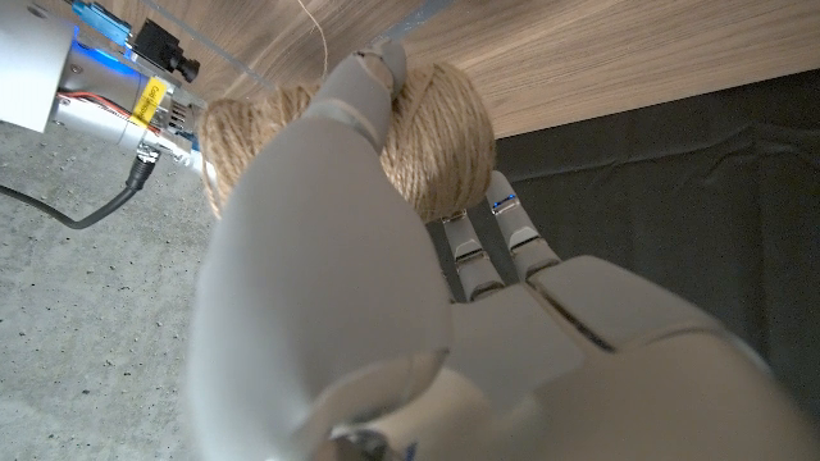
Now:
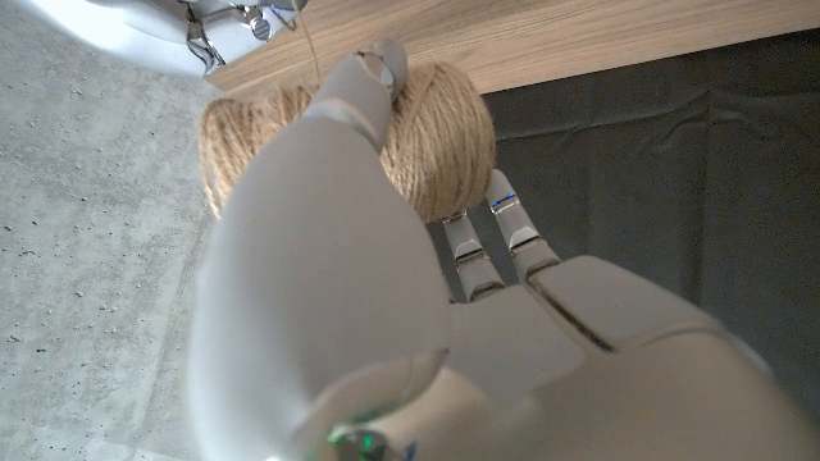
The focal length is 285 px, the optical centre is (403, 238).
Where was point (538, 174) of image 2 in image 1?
[577, 209]
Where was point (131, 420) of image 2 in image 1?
[191, 444]
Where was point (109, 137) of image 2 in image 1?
[190, 188]
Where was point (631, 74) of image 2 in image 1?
[667, 111]
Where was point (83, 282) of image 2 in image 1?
[162, 313]
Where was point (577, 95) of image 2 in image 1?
[612, 132]
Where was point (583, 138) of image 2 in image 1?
[622, 174]
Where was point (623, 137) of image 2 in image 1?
[664, 171]
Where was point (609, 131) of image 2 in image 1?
[648, 166]
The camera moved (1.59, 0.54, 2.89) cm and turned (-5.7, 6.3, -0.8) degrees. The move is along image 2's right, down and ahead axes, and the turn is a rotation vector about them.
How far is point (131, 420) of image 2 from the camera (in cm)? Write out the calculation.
In image 1: (191, 444)
Lens distortion: small, but non-square pixels can throw off triangulation
Depth by eye: about 60.3 cm
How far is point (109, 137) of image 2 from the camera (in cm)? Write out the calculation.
In image 1: (190, 188)
Lens distortion: small, but non-square pixels can throw off triangulation
Depth by eye: about 54.8 cm
